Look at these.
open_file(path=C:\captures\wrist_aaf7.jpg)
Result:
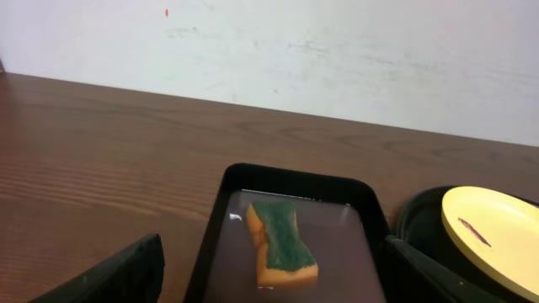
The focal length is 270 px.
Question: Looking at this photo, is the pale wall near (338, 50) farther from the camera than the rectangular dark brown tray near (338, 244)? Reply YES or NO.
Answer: YES.

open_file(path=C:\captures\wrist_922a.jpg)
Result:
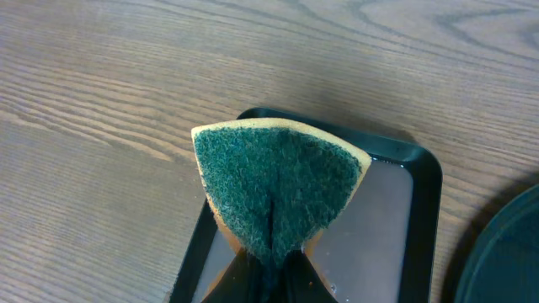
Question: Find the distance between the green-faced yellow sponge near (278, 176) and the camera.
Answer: 8.2 cm.

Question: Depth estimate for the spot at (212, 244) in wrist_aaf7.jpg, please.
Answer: 27.8 cm.

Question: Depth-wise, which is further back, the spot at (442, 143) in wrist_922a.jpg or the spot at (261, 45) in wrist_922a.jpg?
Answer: The spot at (261, 45) in wrist_922a.jpg.

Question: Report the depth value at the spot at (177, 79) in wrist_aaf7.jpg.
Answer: 58.1 cm.

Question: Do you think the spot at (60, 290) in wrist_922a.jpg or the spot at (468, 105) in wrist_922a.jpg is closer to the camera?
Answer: The spot at (60, 290) in wrist_922a.jpg.

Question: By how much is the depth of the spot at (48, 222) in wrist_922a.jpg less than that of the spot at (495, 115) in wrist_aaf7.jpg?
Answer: 34.8 cm.

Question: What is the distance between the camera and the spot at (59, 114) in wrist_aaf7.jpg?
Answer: 46.6 cm.

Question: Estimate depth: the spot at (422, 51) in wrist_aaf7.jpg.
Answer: 54.2 cm.

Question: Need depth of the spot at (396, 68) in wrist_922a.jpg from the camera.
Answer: 31.2 cm.

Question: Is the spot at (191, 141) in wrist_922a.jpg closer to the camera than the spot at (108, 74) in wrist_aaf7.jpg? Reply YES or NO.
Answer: YES.

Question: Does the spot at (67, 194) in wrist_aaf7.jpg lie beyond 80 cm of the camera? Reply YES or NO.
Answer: NO.

